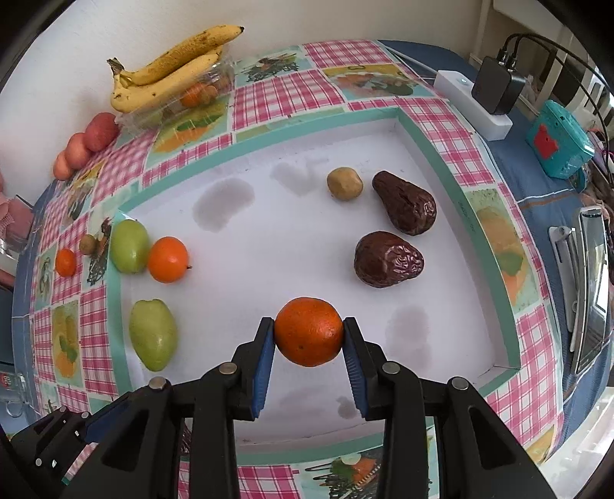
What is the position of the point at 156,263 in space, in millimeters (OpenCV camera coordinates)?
(-112, 0, 151)

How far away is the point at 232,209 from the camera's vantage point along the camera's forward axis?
0.186 metres

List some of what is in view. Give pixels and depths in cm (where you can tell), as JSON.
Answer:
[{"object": "small kiwi", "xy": [344, 184], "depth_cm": 15.6}, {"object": "orange", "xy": [309, 337], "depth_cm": 10.5}, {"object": "teal box", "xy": [558, 142]}, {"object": "phone", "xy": [592, 288]}, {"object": "power strip", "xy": [475, 111], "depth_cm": 17.7}]

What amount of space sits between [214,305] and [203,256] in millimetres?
41

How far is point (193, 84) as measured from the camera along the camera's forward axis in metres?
0.213

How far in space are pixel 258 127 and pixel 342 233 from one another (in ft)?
0.474

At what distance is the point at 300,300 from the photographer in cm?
11.8

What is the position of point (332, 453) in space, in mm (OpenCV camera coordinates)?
(15, 109, 102)

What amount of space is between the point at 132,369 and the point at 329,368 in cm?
16.8

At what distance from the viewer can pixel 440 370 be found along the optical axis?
131mm

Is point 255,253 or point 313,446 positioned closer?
point 313,446

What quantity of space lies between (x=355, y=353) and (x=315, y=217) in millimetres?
110

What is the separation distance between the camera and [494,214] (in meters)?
0.158

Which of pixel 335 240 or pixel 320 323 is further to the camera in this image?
pixel 335 240

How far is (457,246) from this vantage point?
0.153 m

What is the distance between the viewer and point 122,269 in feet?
0.523

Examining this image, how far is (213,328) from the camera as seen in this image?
159mm

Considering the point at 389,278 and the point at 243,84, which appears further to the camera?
the point at 243,84
